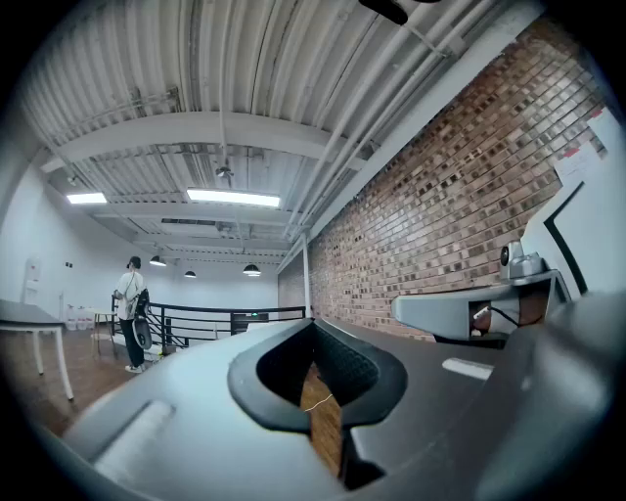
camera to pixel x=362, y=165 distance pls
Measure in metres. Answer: 1.645 m
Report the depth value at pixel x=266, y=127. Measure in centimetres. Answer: 121.8 cm
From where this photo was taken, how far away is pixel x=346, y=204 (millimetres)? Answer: 2011 mm
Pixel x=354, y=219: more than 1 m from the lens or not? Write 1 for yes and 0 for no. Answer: 1
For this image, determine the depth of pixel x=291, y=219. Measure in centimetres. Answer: 279.8 cm
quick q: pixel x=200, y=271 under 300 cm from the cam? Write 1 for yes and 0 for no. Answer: 0
